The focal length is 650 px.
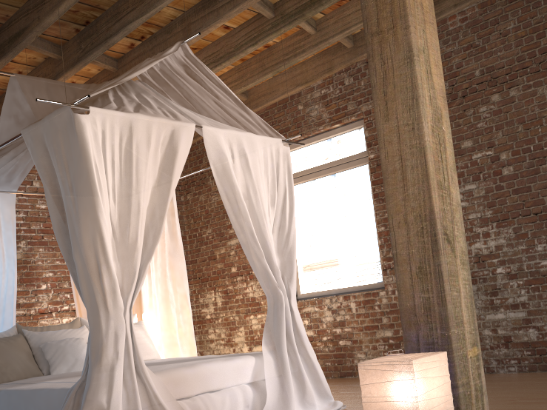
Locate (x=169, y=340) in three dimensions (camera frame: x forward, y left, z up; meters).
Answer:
(6.11, 0.96, -1.27)

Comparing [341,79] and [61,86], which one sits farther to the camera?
[341,79]

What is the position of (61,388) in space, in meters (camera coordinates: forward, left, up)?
(3.98, 1.28, -1.12)

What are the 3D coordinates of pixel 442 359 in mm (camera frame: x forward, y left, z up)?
(3013, -803, -731)

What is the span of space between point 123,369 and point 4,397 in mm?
1246

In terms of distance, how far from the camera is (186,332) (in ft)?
19.7

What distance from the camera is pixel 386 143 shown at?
3.42m

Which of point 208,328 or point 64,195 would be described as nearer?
point 64,195

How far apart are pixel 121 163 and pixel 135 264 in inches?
24.5

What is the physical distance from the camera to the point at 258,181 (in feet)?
15.7

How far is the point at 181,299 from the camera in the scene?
19.8ft

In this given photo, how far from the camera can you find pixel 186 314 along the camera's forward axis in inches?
237

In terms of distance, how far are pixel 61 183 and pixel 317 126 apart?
376cm

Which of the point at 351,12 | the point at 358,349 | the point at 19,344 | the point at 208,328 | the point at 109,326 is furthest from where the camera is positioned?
the point at 208,328

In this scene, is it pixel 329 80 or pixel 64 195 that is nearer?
pixel 64 195

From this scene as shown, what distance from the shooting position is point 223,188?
460 cm

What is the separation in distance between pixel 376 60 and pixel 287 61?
3301 mm

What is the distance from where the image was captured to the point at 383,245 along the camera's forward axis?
6.55m

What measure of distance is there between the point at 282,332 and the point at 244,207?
3.11 ft

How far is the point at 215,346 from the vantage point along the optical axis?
827 centimetres

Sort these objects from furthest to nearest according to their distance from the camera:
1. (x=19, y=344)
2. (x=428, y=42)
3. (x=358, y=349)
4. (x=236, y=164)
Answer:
(x=358, y=349)
(x=19, y=344)
(x=236, y=164)
(x=428, y=42)

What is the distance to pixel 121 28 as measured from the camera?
5.59 metres

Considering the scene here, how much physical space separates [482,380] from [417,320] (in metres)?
0.46
